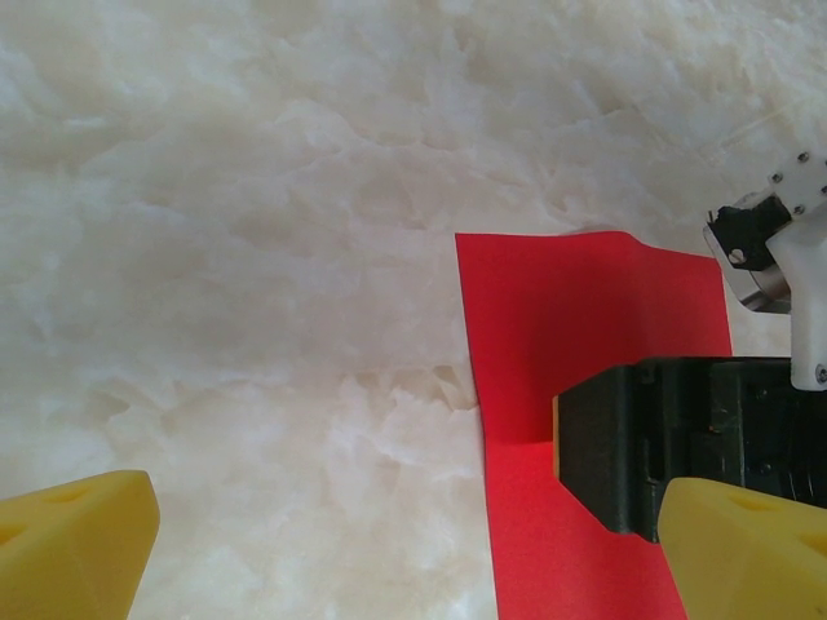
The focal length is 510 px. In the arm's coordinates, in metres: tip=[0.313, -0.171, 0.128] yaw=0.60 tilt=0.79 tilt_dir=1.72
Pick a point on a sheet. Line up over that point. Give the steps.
Sheet: pixel (569, 323)
Spot straight below the gripper: (288, 466)
Error right in the image ≈ 0.138 m
Error up in the image ≈ 0.068 m
Image right, in the arm's axes = (cos(yaw), sin(yaw)) = (cos(0.60), sin(0.60)) = (0.825, 0.565)
Image up, in the arm's axes = (-sin(yaw), cos(yaw)) = (-0.565, 0.825)
Move = error right × image right + error up × image up = 0.138 × (0.825, 0.565) + 0.068 × (-0.565, 0.825) = (0.075, 0.134) m
Goal = tip + move = (0.313, -0.171) + (0.075, 0.134) = (0.388, -0.037) m
Distance to move = √(0.075² + 0.134²) = 0.154 m
Already lined up (within 0.02 m)? 0.154 ≥ 0.02, so no
